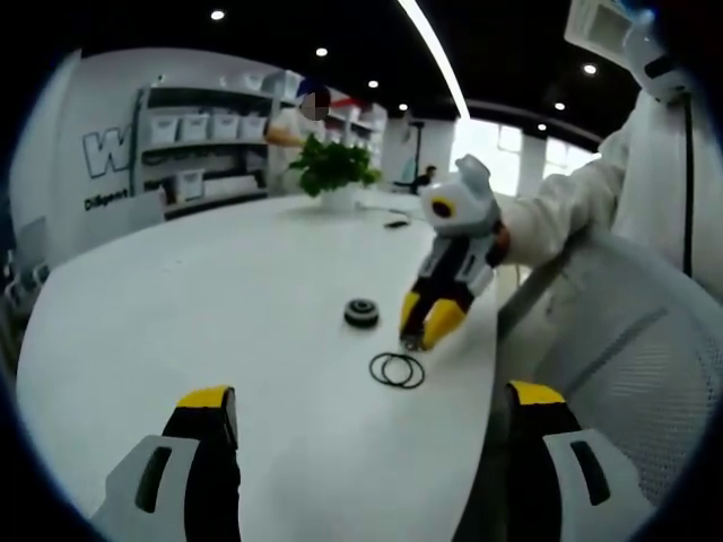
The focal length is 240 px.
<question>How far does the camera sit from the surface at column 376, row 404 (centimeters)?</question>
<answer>18.6 centimeters</answer>
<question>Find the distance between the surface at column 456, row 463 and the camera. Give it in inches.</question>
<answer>5.2 inches</answer>
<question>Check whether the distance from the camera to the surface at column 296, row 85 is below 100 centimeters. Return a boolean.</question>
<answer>false</answer>
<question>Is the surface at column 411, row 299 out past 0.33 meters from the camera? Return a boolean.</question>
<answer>false</answer>
